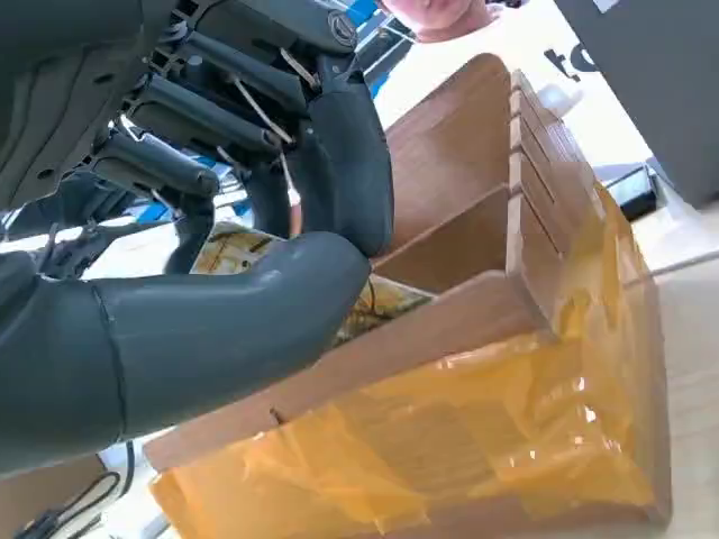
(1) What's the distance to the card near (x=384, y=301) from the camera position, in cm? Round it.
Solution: 14 cm.
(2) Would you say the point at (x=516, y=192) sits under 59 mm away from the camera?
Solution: no
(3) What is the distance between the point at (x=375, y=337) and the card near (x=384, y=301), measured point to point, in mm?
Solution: Straight line: 10 mm.
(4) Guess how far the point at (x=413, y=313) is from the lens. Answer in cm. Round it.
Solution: About 13 cm.
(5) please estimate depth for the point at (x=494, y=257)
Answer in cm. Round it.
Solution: About 15 cm.
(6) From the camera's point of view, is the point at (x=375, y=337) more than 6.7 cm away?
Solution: yes
